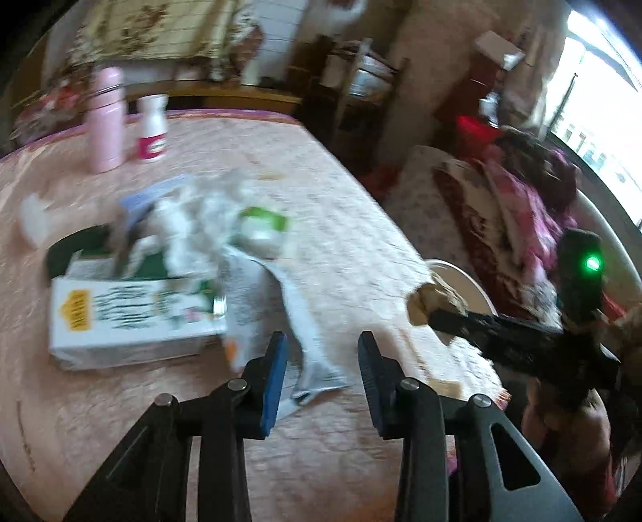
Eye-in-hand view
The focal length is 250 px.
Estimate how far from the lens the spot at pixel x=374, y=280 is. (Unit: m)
The camera is separated from the spot at pixel x=374, y=280 by 0.280 m.
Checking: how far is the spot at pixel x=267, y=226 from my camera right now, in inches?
From where the picture was taken, the spot at pixel x=267, y=226 is about 9.8 in away.
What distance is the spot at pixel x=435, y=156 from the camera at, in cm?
In this image, the depth of the spot at pixel x=435, y=156 is roughly 79.2 cm.
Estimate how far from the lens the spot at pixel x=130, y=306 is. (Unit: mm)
The distance between the lens and the spot at pixel x=130, y=306 is 110 mm.
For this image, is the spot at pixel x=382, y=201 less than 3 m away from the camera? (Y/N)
Y
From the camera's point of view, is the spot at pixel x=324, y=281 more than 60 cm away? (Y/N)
N
